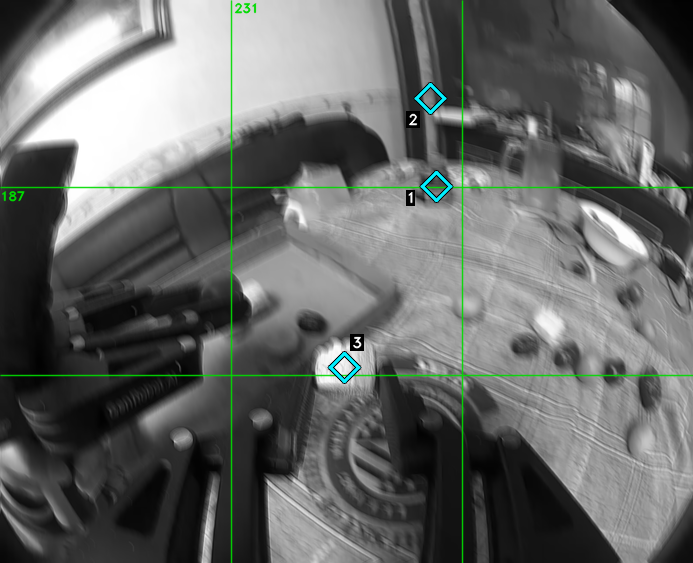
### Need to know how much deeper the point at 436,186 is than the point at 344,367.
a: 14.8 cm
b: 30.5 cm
b: 30.5 cm

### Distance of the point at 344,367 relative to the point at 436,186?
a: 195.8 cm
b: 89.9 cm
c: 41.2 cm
c: 41.2 cm

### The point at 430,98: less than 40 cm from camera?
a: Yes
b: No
b: No

